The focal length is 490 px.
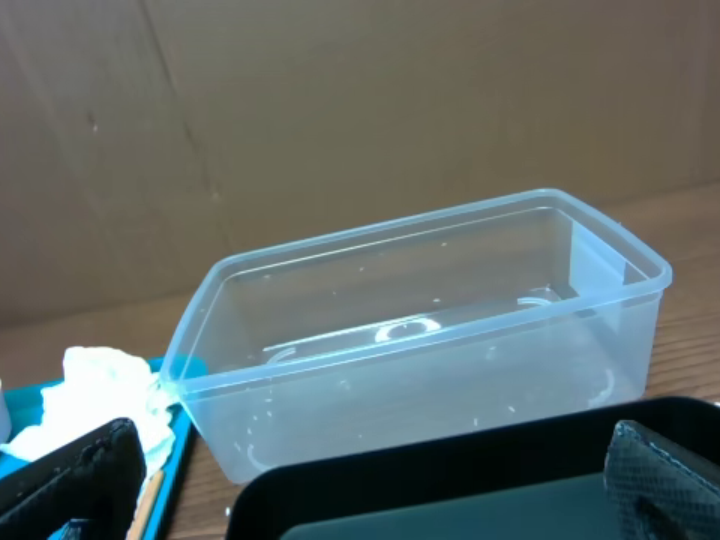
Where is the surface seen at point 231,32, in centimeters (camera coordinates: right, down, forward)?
(-13.6, -25.3, 51.7)

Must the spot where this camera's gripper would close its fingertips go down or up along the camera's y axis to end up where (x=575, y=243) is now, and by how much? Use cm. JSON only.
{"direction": "up", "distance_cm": 5.7}

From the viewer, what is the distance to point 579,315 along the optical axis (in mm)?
275

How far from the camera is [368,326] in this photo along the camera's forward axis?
471 mm

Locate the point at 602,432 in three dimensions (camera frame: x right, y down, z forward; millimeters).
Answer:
(136, 91, 269)

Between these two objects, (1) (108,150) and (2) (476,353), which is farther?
(1) (108,150)

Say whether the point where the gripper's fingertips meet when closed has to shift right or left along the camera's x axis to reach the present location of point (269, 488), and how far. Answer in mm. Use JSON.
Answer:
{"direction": "left", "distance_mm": 54}

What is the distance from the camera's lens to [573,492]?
269 millimetres

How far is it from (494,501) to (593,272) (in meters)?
0.199

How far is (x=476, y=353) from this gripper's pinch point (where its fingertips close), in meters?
0.200

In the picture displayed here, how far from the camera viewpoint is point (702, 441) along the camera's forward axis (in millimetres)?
260

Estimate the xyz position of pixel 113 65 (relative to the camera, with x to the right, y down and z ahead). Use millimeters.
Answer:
(-266, -221, 528)

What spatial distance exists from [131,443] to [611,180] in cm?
64.5

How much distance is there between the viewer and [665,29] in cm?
52.8

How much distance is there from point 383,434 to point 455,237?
0.197m

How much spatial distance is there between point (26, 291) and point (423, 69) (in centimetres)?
58.1

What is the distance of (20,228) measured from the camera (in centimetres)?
60.9

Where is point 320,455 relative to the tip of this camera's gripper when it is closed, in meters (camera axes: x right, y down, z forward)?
(-0.028, 0.087, 0.226)

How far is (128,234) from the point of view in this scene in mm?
616

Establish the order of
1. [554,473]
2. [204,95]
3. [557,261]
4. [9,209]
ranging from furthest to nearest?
[9,209], [204,95], [557,261], [554,473]

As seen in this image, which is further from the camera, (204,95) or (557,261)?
(204,95)

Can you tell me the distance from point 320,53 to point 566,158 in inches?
12.57

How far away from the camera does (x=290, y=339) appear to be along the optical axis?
0.474 metres

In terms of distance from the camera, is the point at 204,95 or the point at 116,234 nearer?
the point at 204,95

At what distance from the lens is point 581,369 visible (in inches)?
11.81

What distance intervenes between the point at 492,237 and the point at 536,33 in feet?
0.844

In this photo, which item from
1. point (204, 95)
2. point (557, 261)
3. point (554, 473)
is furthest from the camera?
point (204, 95)
